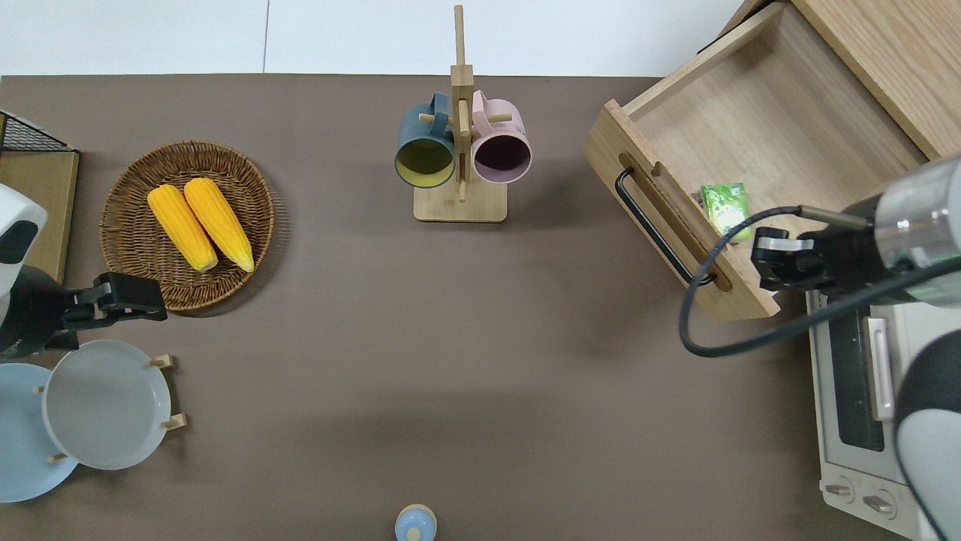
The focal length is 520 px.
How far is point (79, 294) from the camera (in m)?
0.426
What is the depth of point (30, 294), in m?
0.379
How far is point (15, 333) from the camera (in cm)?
37.0
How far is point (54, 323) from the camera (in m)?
0.399
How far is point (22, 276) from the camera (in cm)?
37.8
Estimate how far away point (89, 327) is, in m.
0.447
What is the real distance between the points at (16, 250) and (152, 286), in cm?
12.9
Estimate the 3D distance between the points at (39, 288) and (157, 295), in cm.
9.3
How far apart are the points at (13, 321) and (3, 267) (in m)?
0.046
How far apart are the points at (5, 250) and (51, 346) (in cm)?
18.9
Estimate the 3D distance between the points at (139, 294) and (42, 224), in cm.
10.6
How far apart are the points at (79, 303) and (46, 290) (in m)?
0.034
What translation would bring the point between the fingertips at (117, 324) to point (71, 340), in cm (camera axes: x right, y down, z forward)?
-3.9, 1.5, -0.9
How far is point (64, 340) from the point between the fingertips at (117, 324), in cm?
4.5
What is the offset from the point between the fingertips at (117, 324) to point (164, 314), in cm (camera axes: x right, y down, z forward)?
4.7, -1.0, 0.0
